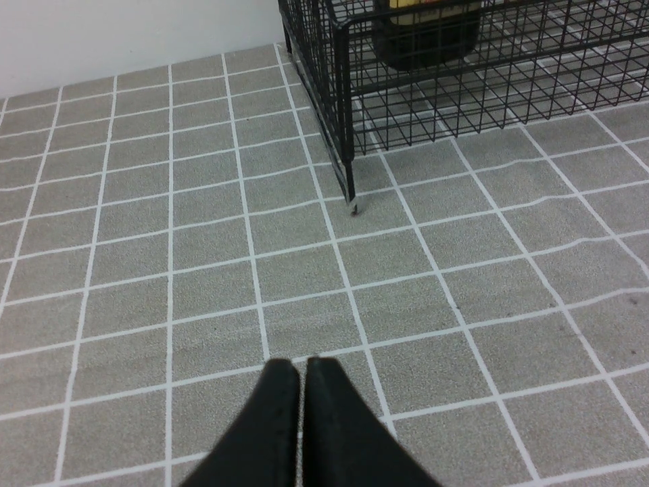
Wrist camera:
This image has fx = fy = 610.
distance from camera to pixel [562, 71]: 478 mm
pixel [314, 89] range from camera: 436 mm
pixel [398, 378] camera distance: 286 mm
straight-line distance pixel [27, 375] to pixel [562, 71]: 423 mm
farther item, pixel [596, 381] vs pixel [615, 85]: Pixel [615, 85]
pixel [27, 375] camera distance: 302 mm
